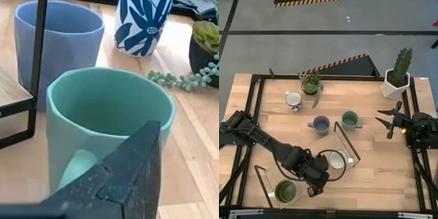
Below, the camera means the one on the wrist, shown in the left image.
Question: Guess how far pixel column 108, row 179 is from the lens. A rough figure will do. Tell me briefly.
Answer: 70 mm.

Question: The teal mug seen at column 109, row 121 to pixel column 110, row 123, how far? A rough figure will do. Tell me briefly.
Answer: About 2 mm apart.

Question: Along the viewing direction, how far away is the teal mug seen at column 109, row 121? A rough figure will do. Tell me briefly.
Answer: Around 280 mm.

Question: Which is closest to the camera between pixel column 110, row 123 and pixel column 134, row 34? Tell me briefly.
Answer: Pixel column 110, row 123 is closer to the camera.

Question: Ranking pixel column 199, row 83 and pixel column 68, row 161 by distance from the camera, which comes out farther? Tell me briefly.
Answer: Pixel column 199, row 83 is farther.

